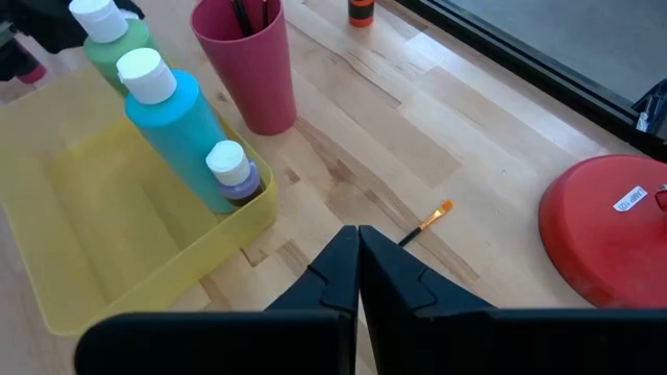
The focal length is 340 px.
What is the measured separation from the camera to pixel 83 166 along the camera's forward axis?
1.212ft

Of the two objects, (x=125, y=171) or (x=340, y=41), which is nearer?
(x=125, y=171)

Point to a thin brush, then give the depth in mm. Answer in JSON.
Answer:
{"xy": [426, 221], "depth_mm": 308}

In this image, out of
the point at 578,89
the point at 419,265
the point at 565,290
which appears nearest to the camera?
the point at 419,265

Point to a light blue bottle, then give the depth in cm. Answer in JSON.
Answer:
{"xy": [178, 109], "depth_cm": 21.0}

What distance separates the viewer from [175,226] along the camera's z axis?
0.326m

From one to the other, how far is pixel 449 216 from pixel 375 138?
0.363ft

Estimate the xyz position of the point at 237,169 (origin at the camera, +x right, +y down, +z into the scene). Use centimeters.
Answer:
(-6.4, -1.1, 23.3)

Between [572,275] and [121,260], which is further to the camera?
[121,260]

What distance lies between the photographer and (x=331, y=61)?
42.0 cm

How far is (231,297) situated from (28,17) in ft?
0.947

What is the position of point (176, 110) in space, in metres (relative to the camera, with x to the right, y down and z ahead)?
(-0.096, -0.046, 0.210)

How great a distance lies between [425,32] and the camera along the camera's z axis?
1.421 ft

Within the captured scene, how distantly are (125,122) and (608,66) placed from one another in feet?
6.245

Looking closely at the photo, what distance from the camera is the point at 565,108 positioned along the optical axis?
359 millimetres

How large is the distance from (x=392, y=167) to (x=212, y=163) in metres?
0.180

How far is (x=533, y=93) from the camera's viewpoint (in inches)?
14.69

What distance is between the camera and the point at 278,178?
344mm

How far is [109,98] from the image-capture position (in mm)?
388
